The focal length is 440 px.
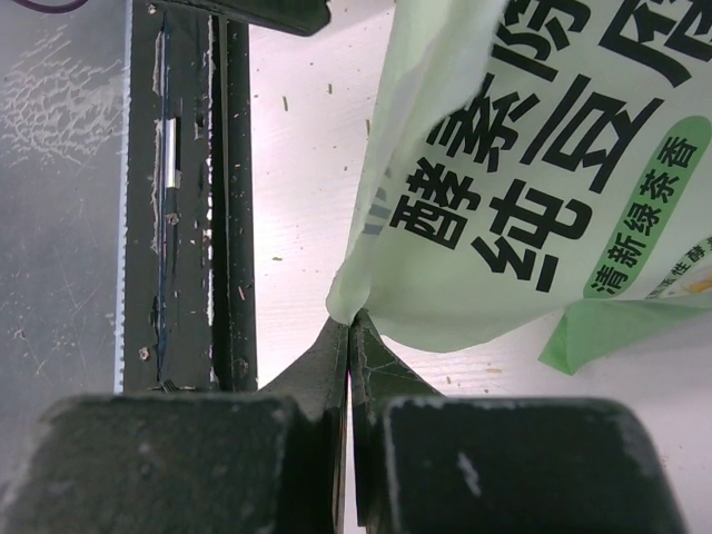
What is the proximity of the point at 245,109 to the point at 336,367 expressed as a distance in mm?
339

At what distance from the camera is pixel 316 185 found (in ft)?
1.072

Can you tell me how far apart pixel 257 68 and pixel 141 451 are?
0.392 meters

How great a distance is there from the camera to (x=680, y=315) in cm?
21.0

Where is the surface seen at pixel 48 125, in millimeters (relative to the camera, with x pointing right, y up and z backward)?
(-376, 175, -525)

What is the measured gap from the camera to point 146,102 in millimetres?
434

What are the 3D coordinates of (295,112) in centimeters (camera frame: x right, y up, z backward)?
(-4.8, 12.4, -34.5)

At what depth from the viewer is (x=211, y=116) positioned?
1.284 ft

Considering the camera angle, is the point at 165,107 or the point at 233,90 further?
the point at 165,107

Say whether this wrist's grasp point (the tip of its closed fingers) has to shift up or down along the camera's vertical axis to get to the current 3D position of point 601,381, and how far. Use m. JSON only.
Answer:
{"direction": "down", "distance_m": 0.042}

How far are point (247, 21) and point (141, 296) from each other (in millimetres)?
333

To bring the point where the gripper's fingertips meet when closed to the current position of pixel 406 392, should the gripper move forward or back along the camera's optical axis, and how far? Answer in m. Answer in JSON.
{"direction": "back", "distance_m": 0.071}

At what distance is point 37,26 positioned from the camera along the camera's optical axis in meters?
0.570

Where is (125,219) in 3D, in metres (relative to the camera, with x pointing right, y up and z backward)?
(-0.229, 0.048, -0.428)

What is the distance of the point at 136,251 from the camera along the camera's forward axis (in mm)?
413

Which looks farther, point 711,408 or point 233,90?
point 233,90

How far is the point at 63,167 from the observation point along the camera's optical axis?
0.495 meters

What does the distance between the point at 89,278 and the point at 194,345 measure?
0.171 metres

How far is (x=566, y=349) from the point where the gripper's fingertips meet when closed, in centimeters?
14.4

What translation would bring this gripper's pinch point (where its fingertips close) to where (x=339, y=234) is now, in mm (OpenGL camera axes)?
(-10, 41, -162)

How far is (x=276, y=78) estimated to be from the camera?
1.180ft

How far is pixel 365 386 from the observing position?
82 mm

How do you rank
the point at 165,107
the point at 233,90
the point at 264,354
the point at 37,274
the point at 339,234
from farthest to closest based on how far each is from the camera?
the point at 37,274
the point at 165,107
the point at 233,90
the point at 264,354
the point at 339,234

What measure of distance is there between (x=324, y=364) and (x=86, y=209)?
47.3cm

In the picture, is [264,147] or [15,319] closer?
[264,147]

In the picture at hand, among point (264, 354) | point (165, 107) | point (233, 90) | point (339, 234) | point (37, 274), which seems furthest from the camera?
point (37, 274)

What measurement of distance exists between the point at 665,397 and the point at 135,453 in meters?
0.250
